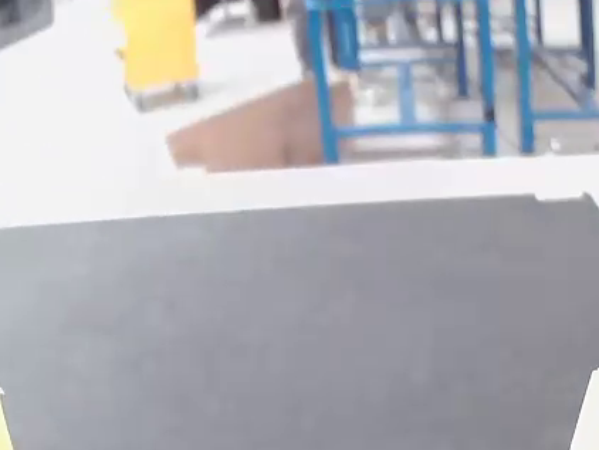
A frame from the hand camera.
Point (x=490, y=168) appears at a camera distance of 3.6 ft.
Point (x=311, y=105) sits 11.0 ft from the camera.
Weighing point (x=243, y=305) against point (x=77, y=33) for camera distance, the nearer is point (x=243, y=305).
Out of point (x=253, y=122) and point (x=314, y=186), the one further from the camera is point (x=253, y=122).
